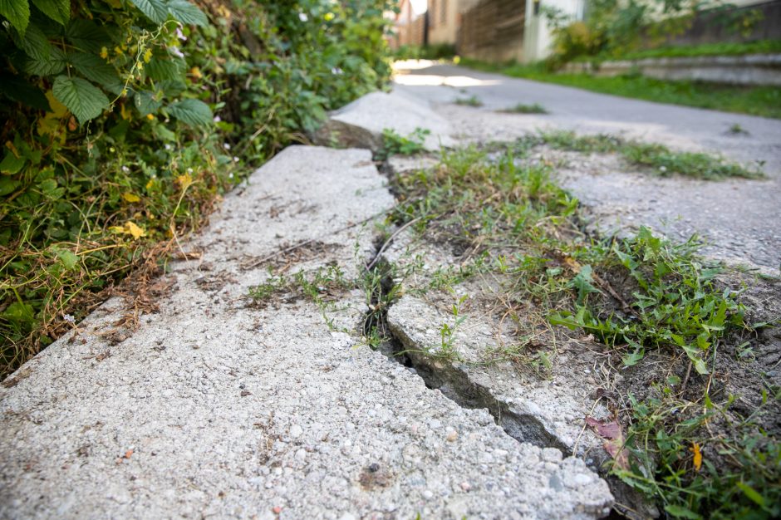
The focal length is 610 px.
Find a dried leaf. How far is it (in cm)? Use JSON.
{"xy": [611, 439], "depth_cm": 60.8}
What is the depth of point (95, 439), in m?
0.599
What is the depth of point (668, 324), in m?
0.699
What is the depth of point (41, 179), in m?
0.853
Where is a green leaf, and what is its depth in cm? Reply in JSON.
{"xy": [80, 97], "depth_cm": 79.3}
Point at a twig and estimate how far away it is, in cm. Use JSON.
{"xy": [389, 242], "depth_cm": 90.1}
